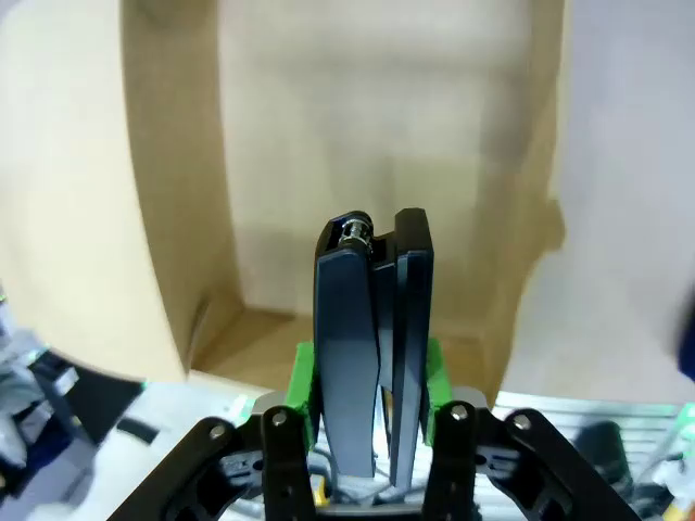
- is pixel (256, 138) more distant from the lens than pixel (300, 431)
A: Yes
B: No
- A
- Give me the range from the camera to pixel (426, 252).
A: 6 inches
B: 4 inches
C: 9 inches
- B
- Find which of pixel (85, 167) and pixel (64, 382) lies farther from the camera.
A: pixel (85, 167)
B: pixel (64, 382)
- B
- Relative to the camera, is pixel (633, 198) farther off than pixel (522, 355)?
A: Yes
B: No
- B
